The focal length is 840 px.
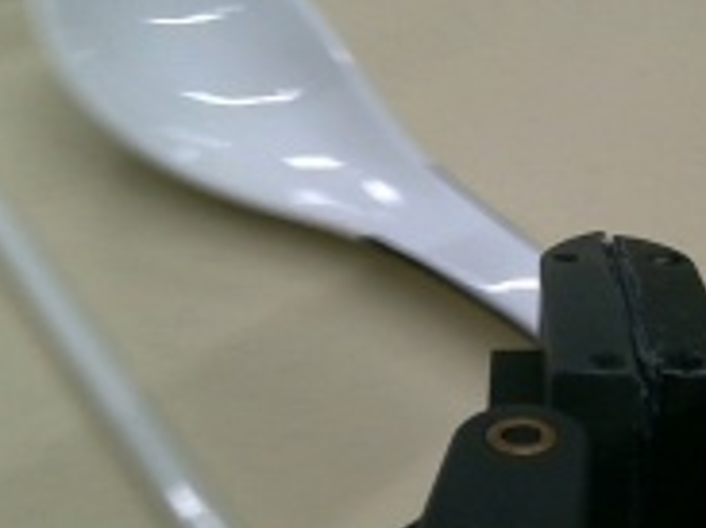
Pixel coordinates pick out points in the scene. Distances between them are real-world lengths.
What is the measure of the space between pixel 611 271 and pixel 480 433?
0.115 feet

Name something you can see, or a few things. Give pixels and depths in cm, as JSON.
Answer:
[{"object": "spoon", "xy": [229, 71], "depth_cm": 15.4}]

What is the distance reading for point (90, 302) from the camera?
13.8 cm

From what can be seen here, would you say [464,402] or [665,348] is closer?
[665,348]

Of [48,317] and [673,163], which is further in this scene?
[673,163]

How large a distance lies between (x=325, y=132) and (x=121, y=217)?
3.5cm

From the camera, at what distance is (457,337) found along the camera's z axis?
139 mm

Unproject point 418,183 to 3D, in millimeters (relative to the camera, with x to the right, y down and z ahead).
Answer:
(11, -13, 140)

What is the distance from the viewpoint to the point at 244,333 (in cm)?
13.8

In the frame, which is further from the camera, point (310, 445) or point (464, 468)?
point (310, 445)

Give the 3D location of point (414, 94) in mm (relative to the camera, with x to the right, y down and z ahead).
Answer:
(13, -33, 165)

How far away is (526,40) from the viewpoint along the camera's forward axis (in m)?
0.176

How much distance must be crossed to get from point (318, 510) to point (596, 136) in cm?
9.2

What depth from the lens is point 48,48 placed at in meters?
0.148

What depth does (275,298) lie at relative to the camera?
14.2 centimetres

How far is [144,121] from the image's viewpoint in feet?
0.484

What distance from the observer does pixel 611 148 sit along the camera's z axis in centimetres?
16.5

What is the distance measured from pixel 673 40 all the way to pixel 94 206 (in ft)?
0.414
